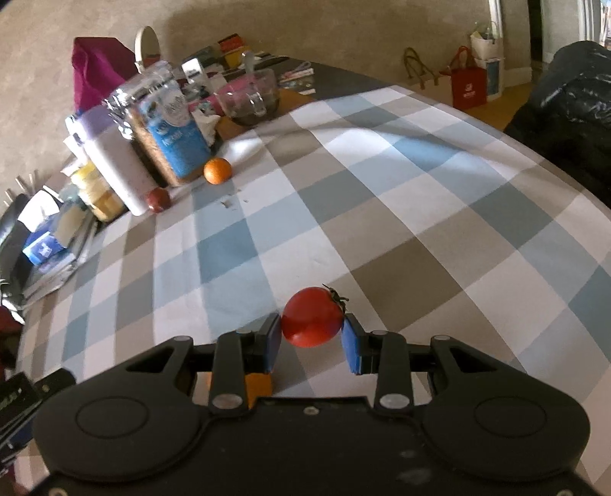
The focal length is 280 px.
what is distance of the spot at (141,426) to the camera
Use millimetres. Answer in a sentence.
Relative to the camera, the spot at (141,426) sits at a depth of 42 mm.
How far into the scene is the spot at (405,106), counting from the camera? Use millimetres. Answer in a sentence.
The spot at (405,106) appears at a camera distance of 376 mm.
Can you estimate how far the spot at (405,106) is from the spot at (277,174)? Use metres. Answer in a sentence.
Measured in 3D, the distance from the spot at (277,174) to the spot at (405,106) is 0.225 m.
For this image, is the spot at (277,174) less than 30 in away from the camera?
yes
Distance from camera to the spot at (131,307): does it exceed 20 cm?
yes
